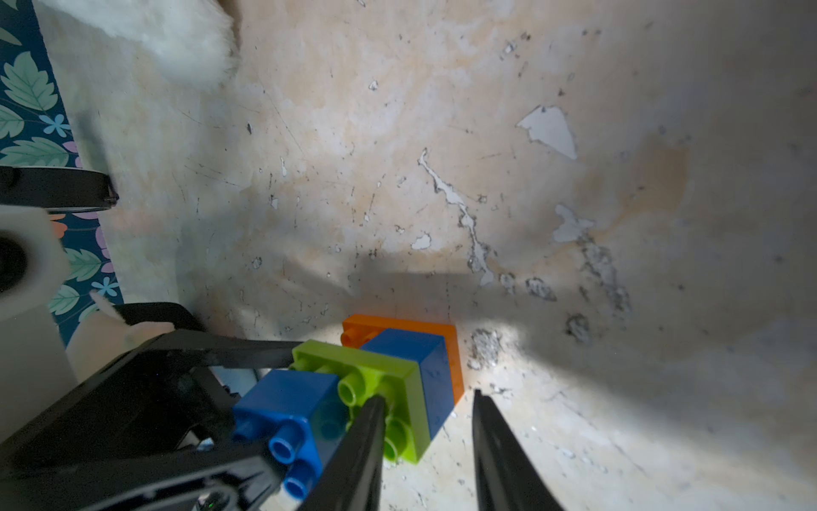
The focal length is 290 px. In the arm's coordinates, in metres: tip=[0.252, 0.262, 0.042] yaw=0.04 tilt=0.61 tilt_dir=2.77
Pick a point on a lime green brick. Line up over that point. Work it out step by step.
Lime green brick: at (372, 373)
Where the gripper would land: (423, 411)
Error right in the image ≈ -0.017 m
Error up in the image ≈ 0.010 m
Image right, in the arm's axes = (cos(yaw), sin(yaw)) = (cos(0.04), sin(0.04)) = (0.999, 0.040)
Image up, in the arm's axes = (-sin(yaw), cos(yaw)) = (-0.040, 0.999)
Move = error right × image right + error up × image up = -0.017 × (0.999, 0.040) + 0.010 × (-0.040, 0.999) = (-0.017, 0.009) m
Target = tip + move = (0.252, 0.262) + (-0.017, 0.009) = (0.235, 0.271) m
Distance to move = √((-0.017)² + 0.009²) = 0.019 m
Lined up to begin with (within 0.02 m)? 0.019 < 0.02, so yes
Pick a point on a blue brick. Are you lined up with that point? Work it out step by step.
Blue brick: at (293, 409)
Where the gripper would land: (423, 411)
Error right in the image ≈ -0.033 m
Error up in the image ≈ 0.002 m
Image right, in the arm's axes = (cos(yaw), sin(yaw)) = (cos(0.04), sin(0.04)) = (0.999, 0.040)
Image up, in the arm's axes = (-sin(yaw), cos(yaw)) = (-0.040, 0.999)
Move = error right × image right + error up × image up = -0.033 × (0.999, 0.040) + 0.002 × (-0.040, 0.999) = (-0.033, 0.001) m
Target = tip + move = (0.252, 0.262) + (-0.033, 0.001) = (0.219, 0.263) m
Distance to move = √((-0.033)² + 0.001²) = 0.033 m
Lined up (within 0.02 m)? 0.033 ≥ 0.02, so no
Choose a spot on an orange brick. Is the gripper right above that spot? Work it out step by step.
Orange brick: at (361, 327)
Where the gripper would land: (423, 411)
Error right in the image ≈ -0.049 m
Error up in the image ≈ 0.004 m
Image right, in the arm's axes = (cos(yaw), sin(yaw)) = (cos(0.04), sin(0.04)) = (0.999, 0.040)
Image up, in the arm's axes = (-sin(yaw), cos(yaw)) = (-0.040, 0.999)
Move = error right × image right + error up × image up = -0.049 × (0.999, 0.040) + 0.004 × (-0.040, 0.999) = (-0.049, 0.002) m
Target = tip + move = (0.252, 0.262) + (-0.049, 0.002) = (0.203, 0.264) m
Distance to move = √((-0.049)² + 0.002²) = 0.049 m
Lined up (within 0.02 m)? 0.049 ≥ 0.02, so no
